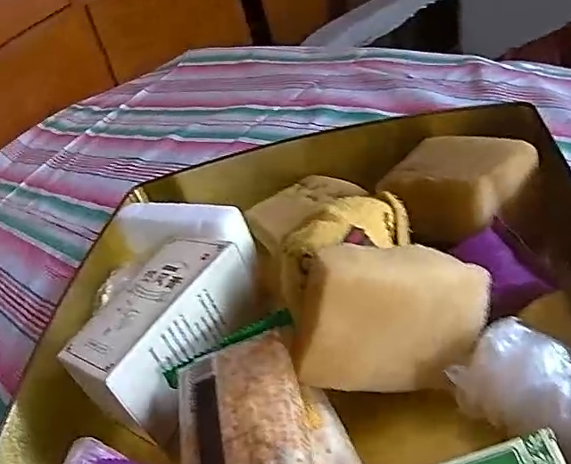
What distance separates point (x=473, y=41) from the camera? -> 99.3 cm.
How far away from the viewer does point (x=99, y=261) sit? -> 32.9 cm.
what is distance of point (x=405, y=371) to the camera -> 20.0 cm.
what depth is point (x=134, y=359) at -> 22.9 cm.
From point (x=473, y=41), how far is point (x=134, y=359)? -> 97.1 cm.
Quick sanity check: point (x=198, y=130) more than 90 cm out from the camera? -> No.
